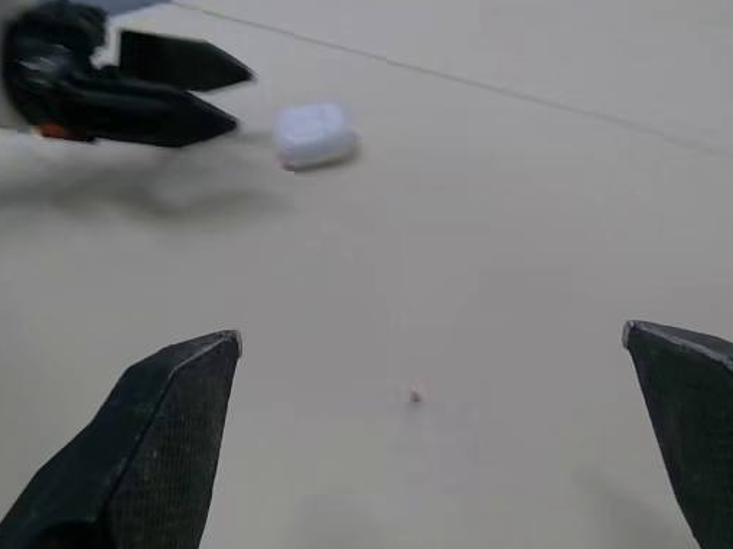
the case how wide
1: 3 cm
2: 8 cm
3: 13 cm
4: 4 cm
4
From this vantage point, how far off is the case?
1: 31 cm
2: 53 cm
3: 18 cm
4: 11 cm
1
